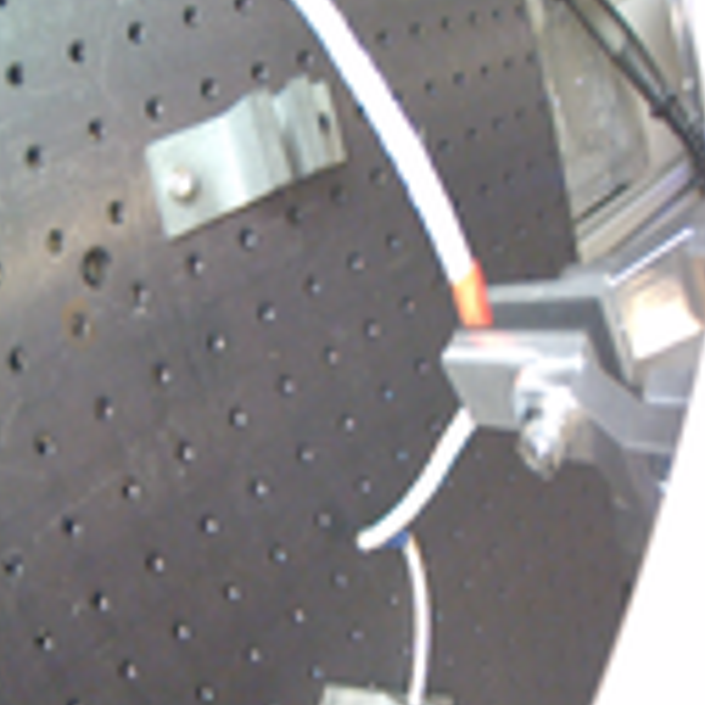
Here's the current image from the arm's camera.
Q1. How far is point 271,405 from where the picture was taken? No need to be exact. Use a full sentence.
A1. Point 271,405 appears at a camera distance of 0.25m.

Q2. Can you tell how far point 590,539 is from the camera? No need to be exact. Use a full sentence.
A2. The estimated depth of point 590,539 from the camera is 0.40m.

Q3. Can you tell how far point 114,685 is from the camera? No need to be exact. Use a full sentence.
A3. The depth of point 114,685 is 0.20m.

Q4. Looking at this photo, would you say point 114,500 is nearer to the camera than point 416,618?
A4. Yes.

